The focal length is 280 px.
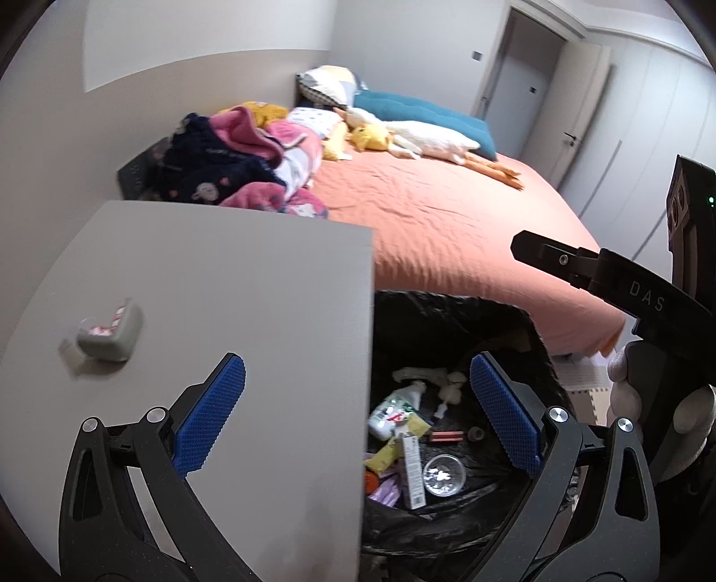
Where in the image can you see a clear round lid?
(443, 475)

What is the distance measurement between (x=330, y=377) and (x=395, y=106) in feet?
5.893

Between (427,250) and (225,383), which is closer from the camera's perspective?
(225,383)

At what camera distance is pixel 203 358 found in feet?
0.697

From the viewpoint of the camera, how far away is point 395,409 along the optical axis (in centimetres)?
47.1

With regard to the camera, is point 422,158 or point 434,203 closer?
point 434,203

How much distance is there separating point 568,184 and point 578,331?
1.848 m

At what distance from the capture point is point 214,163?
0.436m

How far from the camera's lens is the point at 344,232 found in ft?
1.175

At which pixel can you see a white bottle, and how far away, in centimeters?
(394, 410), 47.0 centimeters

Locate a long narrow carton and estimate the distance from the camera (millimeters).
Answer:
(414, 470), 384 millimeters

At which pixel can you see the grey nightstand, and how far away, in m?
[202,314], 0.241 m

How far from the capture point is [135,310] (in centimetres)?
20.0

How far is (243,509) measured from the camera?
139 millimetres

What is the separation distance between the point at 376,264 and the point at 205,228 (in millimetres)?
538

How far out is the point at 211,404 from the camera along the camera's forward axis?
0.077m

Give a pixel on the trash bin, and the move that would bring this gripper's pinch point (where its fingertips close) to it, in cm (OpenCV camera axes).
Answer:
(515, 323), offset (28.1, 3.3, 30.6)

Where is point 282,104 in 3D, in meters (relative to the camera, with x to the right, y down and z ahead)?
(-0.407, -0.967, 1.206)

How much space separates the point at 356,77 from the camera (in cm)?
157.2

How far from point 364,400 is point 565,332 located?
1.177 m

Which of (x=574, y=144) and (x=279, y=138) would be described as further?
(x=574, y=144)

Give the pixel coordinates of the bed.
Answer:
(448, 215)

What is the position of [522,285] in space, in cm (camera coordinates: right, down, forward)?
(57.3, 0.0, 84.7)
